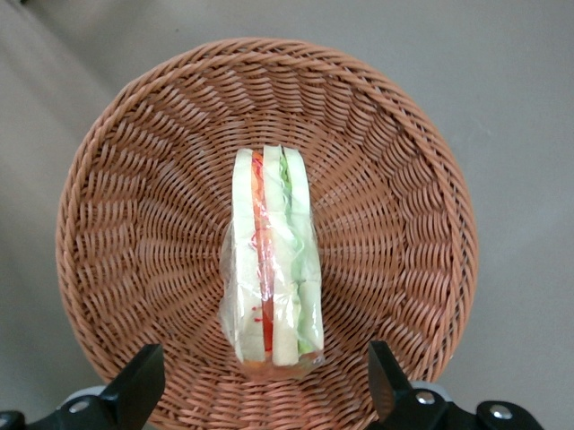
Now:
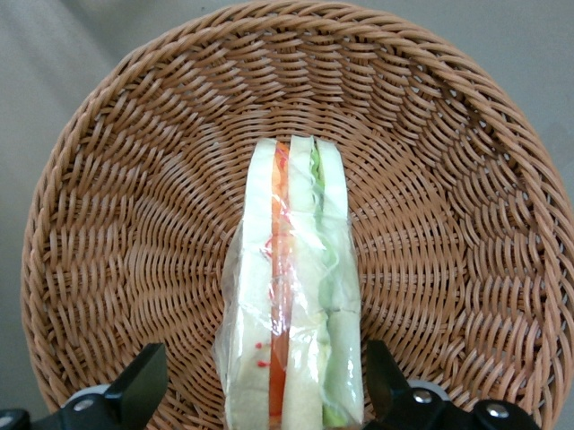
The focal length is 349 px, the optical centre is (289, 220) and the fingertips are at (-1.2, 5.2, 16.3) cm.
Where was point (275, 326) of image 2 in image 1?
[263, 295]
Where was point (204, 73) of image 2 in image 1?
[188, 97]
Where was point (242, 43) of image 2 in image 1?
[217, 73]
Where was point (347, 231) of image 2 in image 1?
[310, 222]
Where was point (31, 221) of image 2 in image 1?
[60, 229]
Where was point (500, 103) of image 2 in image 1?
[418, 118]
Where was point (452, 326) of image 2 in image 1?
[396, 282]
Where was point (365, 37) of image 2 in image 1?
[315, 69]
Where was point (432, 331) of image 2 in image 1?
[382, 287]
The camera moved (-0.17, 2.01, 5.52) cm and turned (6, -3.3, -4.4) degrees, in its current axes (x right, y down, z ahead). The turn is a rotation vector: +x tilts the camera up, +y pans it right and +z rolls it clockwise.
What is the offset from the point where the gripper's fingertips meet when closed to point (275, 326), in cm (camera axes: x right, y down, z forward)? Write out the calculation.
Same point in image 1: (263, 295)
Lens distortion: small
Without the rotation = (263, 295) rotated by (-6, 3.3, 4.4) degrees = (275, 332)
Parallax in y = 332 - 326 = 6 px, too small to triangulate
Estimated depth ≈ 11.7 cm
Right of the camera = (x - centre x) × depth / focal length = (275 - 289) × 11.7 / 349 = -0.5 cm
Down from the camera = (y - centre y) × depth / focal length = (326 - 220) × 11.7 / 349 = 3.6 cm
From the fingertips = (right, down, depth) - fingertips = (-0.5, 3.6, 11.7) - (-1.2, 5.2, 16.3) = (0.7, -1.6, -4.6) cm
Would closing now pinch that exact spot? no
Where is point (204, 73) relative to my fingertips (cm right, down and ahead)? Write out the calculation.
Same point in image 1: (188, 97)
Lens distortion: small
Without the rotation = (188, 97) rotated by (-6, 3.3, 4.4) degrees = (220, 132)
Parallax in y = 132 - 73 = 59 px
Pixels from centre = 132 - 220 = -88 px
Depth = (focal length × move down - pixels from centre × move ahead) / parallax = (349 × 2.01 - (-88) × 5.52) / 59 = (701.49 - (-485.76)) / 59 = 1187.25 / 59 = 20.1 cm
Right of the camera = (x - centre x) × depth / focal length = (204 - 289) × 20.1 / 349 = -4.9 cm
Down from the camera = (y - centre y) × depth / focal length = (73 - 220) × 20.1 / 349 = -8.5 cm
From the fingertips = (right, down, depth) - fingertips = (-4.9, -8.5, 20.1) - (-1.2, 5.2, 16.3) = (-3.7, -13.7, 3.8) cm
Would closing now pinch that exact spot? no
